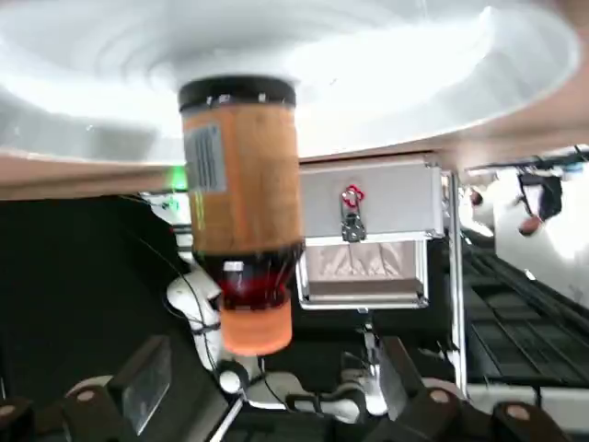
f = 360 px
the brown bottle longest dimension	4.0 inches
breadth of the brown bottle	1.6 inches
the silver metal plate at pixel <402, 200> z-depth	19.6 inches
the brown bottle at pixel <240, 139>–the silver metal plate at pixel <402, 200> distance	16.2 inches
